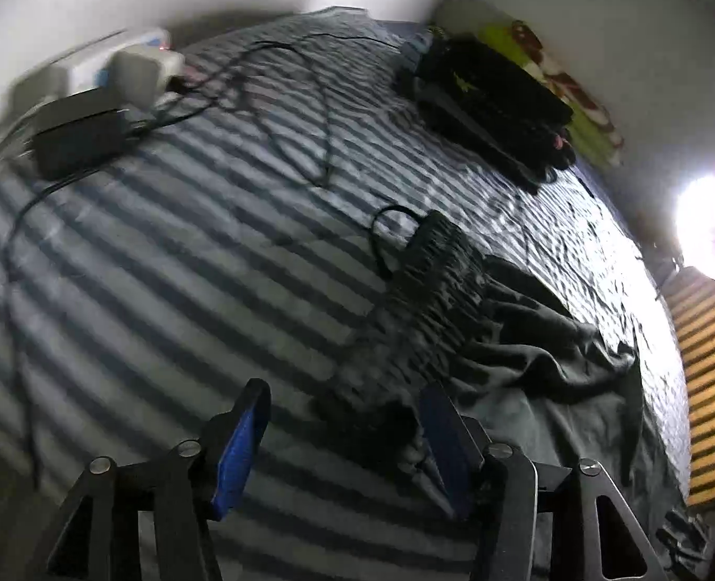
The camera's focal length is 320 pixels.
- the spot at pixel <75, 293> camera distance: 4.5in
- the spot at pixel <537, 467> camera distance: 2.7in
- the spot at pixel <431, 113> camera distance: 13.4in
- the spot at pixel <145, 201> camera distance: 6.0in
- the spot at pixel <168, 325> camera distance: 5.2in
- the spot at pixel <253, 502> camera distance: 4.3in
